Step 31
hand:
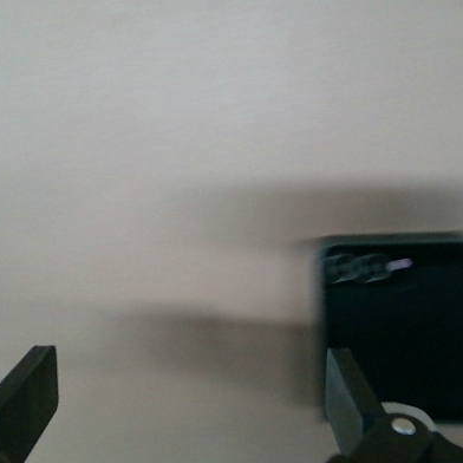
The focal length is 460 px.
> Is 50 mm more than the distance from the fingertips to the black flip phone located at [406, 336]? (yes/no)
No
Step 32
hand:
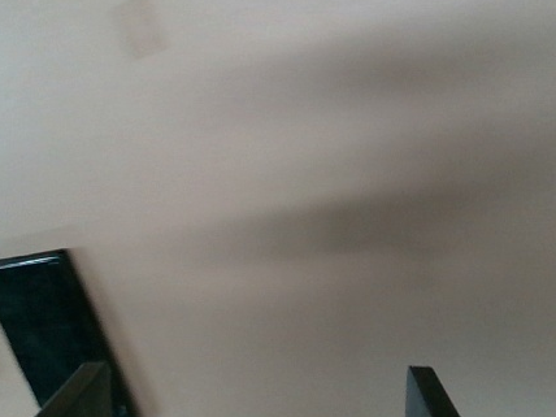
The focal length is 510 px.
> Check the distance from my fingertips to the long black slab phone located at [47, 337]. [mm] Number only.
239
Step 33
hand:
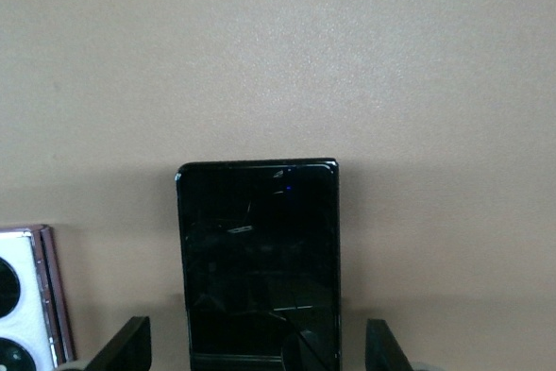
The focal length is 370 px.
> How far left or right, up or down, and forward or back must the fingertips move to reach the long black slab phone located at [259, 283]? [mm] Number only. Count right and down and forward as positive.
+1, -21, -2
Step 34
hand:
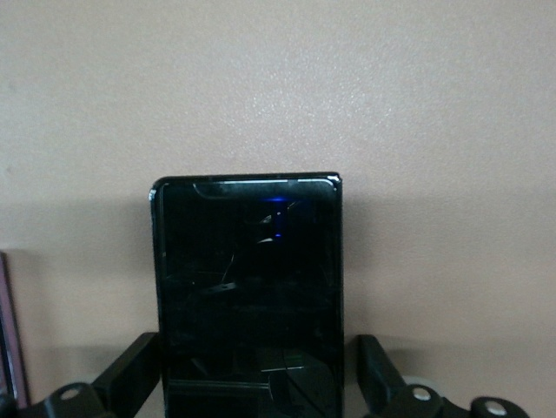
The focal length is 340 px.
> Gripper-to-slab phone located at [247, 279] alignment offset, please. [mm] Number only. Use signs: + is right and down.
-1, -42
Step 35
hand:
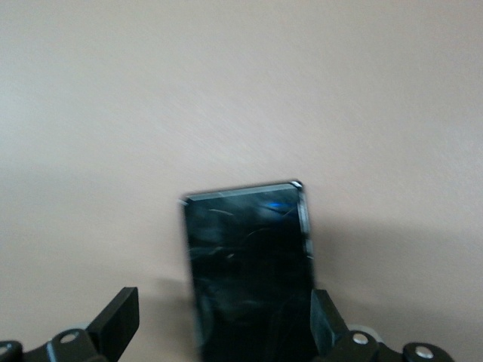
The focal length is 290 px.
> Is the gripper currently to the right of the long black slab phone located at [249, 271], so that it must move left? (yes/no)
No
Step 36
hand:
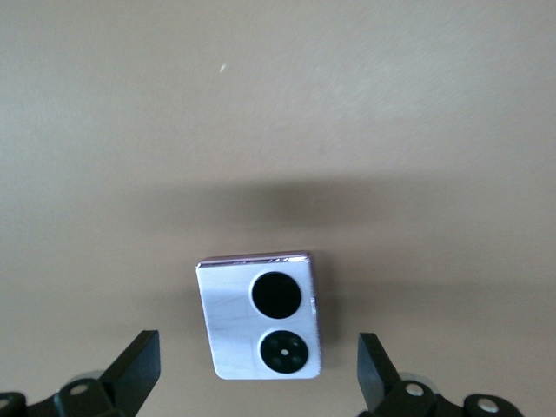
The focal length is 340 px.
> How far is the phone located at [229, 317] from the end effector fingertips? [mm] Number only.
58
